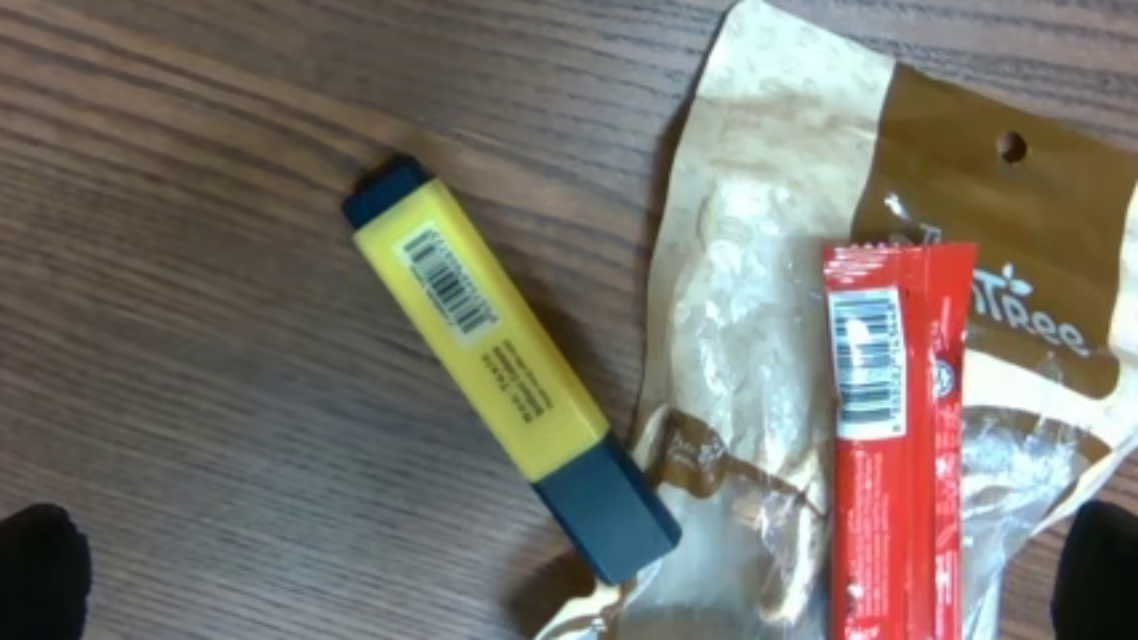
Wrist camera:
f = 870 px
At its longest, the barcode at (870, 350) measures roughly 3.2 centimeters.
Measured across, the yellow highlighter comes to 2.4 centimeters.
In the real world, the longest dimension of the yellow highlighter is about 11.8 centimeters.
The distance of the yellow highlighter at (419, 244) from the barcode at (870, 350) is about 10.5 centimeters.
